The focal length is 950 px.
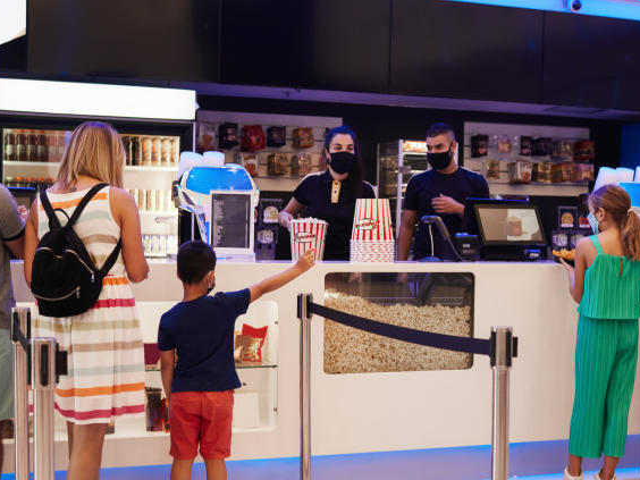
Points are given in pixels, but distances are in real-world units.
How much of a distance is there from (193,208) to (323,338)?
2.89 feet

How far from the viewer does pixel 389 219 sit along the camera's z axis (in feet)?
14.6

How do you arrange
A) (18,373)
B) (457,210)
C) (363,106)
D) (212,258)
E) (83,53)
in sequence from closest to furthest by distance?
1. (18,373)
2. (212,258)
3. (457,210)
4. (83,53)
5. (363,106)

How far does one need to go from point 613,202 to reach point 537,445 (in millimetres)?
1380

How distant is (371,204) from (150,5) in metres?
3.14

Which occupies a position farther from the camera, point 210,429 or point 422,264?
point 422,264

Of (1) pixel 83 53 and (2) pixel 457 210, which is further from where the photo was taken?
(1) pixel 83 53

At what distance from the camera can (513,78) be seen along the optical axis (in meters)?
7.72

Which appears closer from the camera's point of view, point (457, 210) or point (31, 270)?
point (31, 270)

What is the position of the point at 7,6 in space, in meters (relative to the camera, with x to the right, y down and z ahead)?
(-2.08, -1.55, 6.56)

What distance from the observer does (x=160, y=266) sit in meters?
4.17

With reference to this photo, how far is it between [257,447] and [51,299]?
4.43 ft

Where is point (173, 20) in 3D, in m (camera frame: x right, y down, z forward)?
(-1.03, -1.54, 6.88)

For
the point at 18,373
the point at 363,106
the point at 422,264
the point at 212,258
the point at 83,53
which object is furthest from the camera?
the point at 363,106

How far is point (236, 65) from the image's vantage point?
7020 mm

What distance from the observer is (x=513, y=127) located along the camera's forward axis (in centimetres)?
853

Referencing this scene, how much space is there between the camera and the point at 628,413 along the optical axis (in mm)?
4383

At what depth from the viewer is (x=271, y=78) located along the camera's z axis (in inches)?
280

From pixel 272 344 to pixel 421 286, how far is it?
76 cm

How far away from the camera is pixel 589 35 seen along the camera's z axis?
7.92m

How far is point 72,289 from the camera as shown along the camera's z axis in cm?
330

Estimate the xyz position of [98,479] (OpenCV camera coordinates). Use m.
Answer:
(-0.82, 0.88, 3.53)

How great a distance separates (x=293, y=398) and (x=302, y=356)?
29cm
